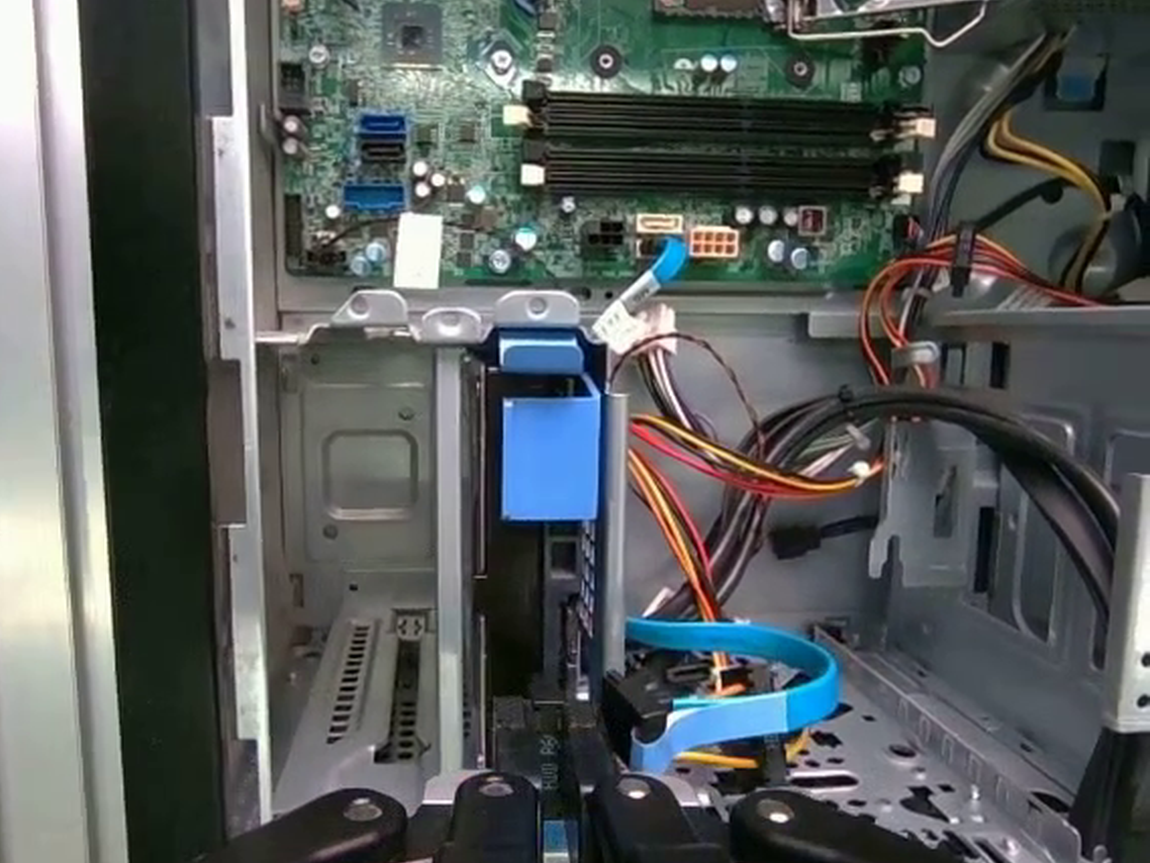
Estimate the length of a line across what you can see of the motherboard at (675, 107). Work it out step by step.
Physical span ≈ 23.6 cm
Endpoints: (277, 107), (918, 107)
Apparent span = 918 − 277 = 641 px
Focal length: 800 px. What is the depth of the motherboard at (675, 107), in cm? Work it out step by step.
Depth = focal length × physical span / apparent span = 800 × 23.6 / 641 = 29.5 cm
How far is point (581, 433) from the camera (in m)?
0.169
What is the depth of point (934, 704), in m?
0.283
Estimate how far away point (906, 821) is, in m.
0.214
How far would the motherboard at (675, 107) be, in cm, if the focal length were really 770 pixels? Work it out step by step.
Depth = focal length × physical span / apparent span = 770 × 23.6 / 641 = 28.3 cm
